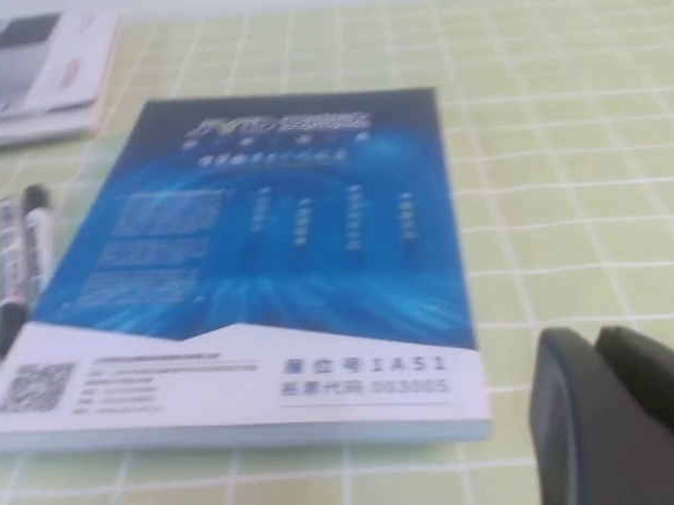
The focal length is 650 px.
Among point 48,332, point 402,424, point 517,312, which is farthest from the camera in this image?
point 517,312

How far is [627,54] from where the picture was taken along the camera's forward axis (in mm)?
569

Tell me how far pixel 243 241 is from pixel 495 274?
141mm

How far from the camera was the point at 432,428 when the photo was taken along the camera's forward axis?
26.0 centimetres

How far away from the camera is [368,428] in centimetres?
26.1

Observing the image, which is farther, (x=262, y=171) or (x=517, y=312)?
(x=262, y=171)

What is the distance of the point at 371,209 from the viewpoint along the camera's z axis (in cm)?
36.7

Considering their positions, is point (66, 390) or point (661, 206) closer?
point (66, 390)

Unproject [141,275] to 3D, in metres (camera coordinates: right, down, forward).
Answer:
(-0.100, 0.012, 0.334)

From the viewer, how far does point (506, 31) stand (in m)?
0.623

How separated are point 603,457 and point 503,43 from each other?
585 millimetres

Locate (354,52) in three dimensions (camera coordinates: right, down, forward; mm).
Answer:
(16, -185, 610)

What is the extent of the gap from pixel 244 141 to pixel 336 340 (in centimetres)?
19.3

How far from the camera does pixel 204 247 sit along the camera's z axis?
0.349m

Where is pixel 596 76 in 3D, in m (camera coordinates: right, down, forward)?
(0.212, -0.144, 0.543)

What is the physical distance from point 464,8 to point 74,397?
1.846 feet

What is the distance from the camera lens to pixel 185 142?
438mm

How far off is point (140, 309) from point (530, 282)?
20.6 cm

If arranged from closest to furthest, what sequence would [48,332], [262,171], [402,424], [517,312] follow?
[402,424], [48,332], [517,312], [262,171]

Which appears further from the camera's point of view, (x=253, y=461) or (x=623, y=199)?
(x=623, y=199)

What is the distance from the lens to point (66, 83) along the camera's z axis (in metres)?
0.542

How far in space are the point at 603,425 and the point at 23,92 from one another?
55.6cm

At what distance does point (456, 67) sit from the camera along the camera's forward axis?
22.49 inches
